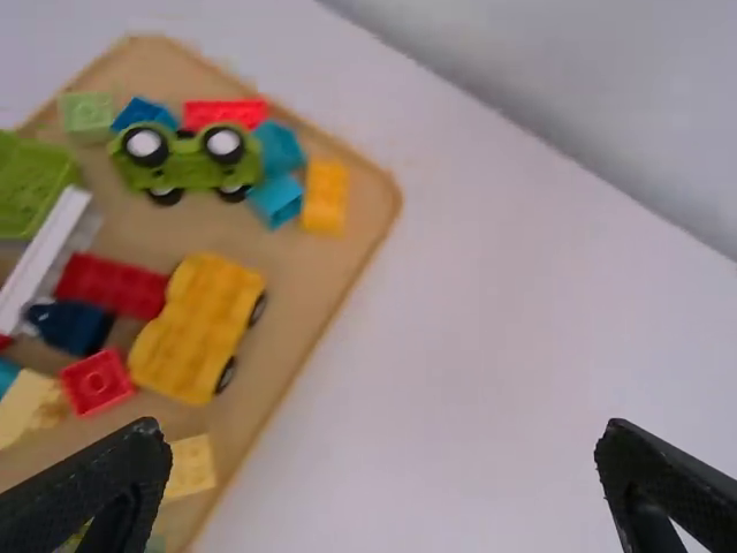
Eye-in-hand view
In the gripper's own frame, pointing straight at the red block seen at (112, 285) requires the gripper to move down.
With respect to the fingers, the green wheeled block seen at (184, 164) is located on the left.
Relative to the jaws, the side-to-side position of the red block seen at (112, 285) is 17 cm to the left.
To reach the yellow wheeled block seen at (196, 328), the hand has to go left.
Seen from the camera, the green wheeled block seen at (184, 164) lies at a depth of 30 cm.
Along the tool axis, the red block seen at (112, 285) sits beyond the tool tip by 19 cm.
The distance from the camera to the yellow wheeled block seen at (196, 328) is 29 cm.
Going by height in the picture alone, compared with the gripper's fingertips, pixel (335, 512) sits lower.
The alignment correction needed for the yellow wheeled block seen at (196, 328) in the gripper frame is 12 cm to the left and 8 cm down.
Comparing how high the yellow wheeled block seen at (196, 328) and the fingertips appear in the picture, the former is higher.
